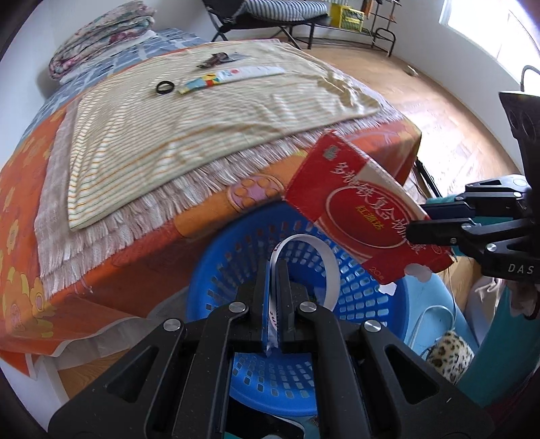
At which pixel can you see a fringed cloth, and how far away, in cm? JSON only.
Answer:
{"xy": [142, 216], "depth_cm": 17.1}

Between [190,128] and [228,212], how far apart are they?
122 millimetres

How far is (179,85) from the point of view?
0.940 ft

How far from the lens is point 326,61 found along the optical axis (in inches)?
48.70

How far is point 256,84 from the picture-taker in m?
0.293

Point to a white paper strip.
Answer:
[332,274]

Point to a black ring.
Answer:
(165, 88)

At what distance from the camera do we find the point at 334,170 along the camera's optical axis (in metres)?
0.146

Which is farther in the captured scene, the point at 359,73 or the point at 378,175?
the point at 359,73

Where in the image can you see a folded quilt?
(106, 40)

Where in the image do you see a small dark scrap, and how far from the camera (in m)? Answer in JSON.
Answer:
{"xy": [216, 60], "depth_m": 0.333}

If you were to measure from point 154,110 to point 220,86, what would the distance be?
0.366 feet

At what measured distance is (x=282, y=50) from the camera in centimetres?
43.3

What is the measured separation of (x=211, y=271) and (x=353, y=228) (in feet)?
0.521

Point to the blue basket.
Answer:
(365, 290)

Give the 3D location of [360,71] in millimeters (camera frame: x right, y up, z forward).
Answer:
(683, 1088, 1212)

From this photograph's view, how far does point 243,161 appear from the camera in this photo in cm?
21.2

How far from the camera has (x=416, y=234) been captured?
0.122 metres

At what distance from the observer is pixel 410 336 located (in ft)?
1.207

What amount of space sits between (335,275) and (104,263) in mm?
210

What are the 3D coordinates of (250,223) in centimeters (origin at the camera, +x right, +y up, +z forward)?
(-2.3, -1.2, 23.6)

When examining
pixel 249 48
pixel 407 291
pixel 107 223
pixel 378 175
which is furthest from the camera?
pixel 249 48

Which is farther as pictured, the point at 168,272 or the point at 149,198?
the point at 168,272
